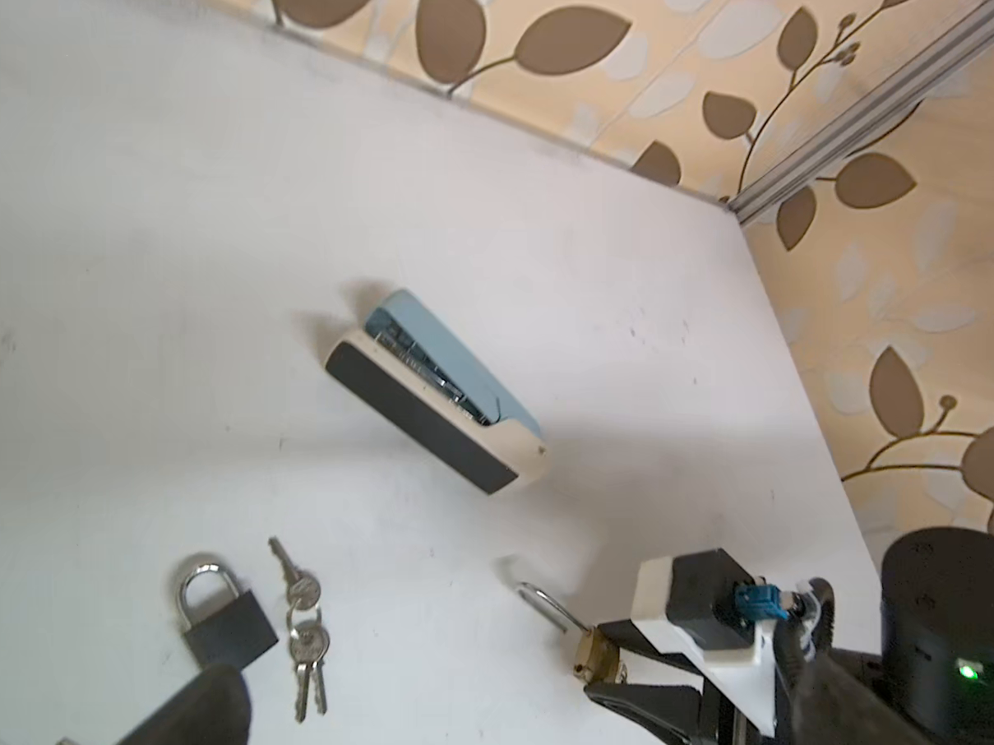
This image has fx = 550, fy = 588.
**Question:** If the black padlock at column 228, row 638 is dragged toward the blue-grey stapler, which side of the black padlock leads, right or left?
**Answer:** Right.

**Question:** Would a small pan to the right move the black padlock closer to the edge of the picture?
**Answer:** Yes.

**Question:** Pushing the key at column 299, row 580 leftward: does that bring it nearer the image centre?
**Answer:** No.

